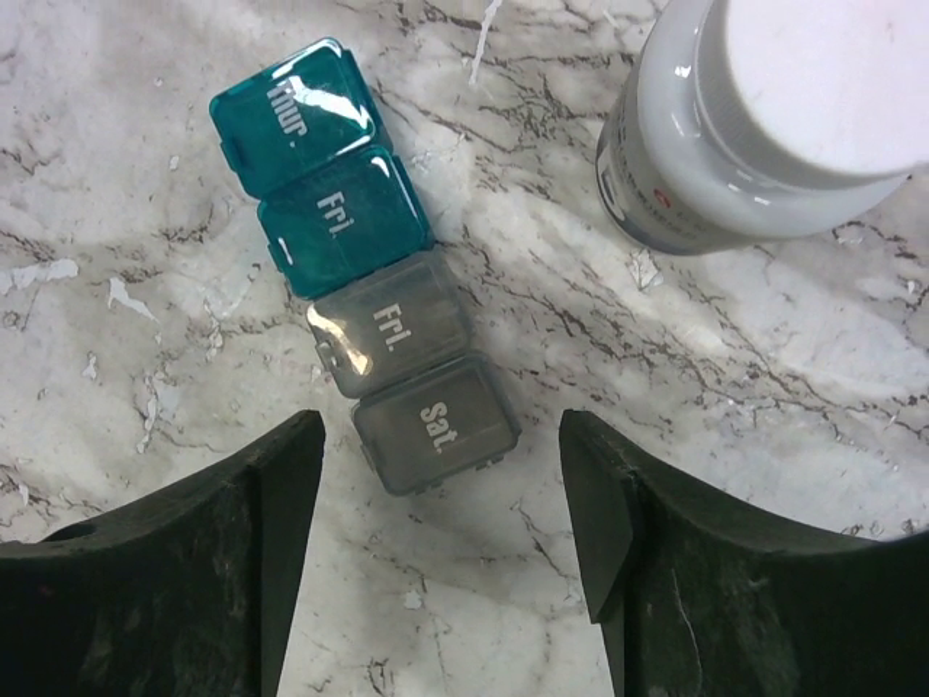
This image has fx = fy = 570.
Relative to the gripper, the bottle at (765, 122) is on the right.
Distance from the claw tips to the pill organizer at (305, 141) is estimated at seventy-nine millimetres.
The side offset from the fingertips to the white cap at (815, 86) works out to fifty-two millimetres to the right.
